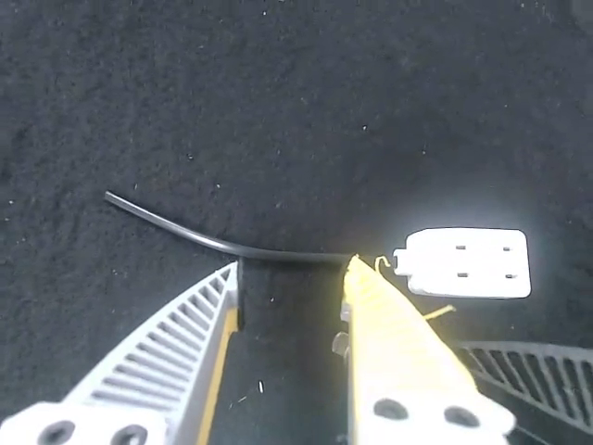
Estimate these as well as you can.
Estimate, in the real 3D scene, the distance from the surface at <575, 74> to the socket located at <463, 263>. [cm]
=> approx 14.8 centimeters
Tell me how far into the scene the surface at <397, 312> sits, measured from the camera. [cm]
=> About 10.1 centimeters from the camera.
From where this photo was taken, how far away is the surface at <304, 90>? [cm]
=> The surface at <304, 90> sits about 21.2 centimeters away.
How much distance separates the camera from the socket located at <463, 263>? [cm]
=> Roughly 17.8 centimeters from the viewpoint.
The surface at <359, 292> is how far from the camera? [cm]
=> About 10.9 centimeters.
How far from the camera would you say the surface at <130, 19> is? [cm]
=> The surface at <130, 19> sits about 20.8 centimeters away.
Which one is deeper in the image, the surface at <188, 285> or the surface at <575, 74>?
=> It would be the surface at <575, 74>.
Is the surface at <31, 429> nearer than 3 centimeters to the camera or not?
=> No.
